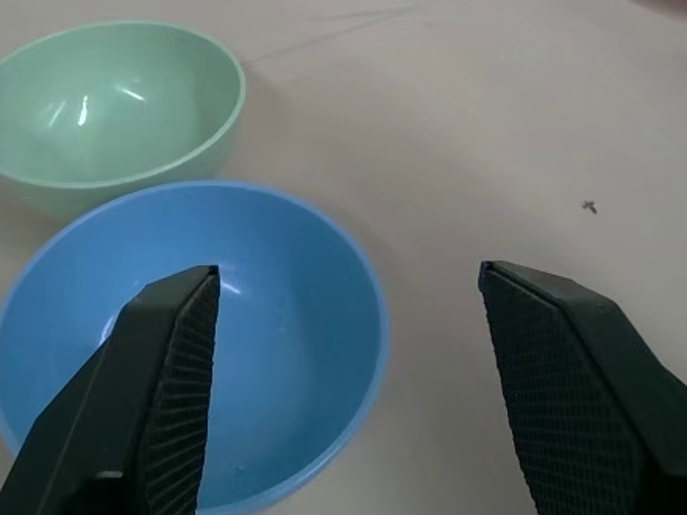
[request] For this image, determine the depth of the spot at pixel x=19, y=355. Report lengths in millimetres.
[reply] 211 mm
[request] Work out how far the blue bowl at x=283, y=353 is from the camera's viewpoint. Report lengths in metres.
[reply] 0.257 m
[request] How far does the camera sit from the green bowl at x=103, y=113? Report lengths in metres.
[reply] 0.354 m
